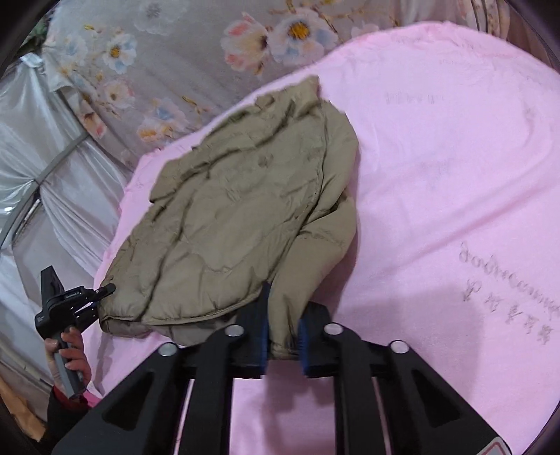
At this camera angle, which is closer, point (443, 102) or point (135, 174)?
point (443, 102)

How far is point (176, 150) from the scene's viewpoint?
2.357ft

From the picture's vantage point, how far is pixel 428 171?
138mm

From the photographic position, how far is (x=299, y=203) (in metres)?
0.169

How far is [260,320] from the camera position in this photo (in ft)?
0.284

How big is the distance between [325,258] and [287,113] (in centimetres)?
28.1

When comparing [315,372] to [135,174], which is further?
[135,174]

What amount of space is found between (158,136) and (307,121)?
0.844m

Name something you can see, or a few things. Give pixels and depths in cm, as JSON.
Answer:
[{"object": "soft pink blanket", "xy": [438, 168], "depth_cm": 13.5}]

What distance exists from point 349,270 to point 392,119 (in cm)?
19.3

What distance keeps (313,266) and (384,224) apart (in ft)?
0.215

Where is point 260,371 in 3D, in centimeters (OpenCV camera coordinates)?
(-0.7, 4.6, 6.3)

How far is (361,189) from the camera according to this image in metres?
0.167

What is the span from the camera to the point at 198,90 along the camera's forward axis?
24.56 inches

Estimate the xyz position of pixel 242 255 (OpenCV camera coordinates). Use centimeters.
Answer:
(-3.0, 1.5, 16.7)

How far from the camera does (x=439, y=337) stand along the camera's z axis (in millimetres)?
81

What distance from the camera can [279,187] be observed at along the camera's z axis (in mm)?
195
